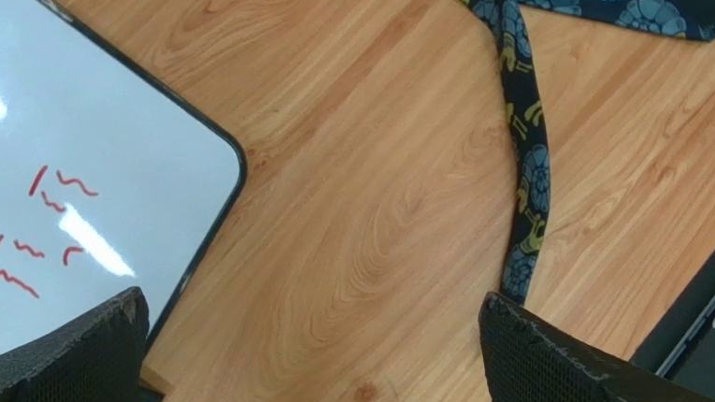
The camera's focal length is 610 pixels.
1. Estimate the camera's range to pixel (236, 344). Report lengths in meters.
0.388
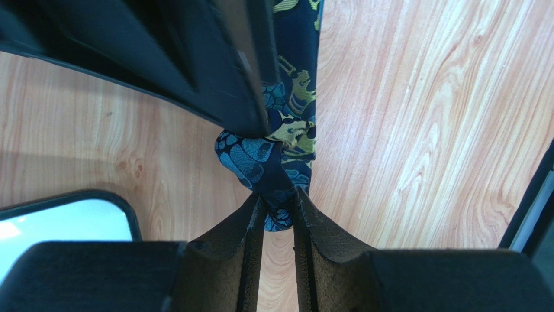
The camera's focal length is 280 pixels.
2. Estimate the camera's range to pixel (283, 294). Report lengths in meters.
0.225
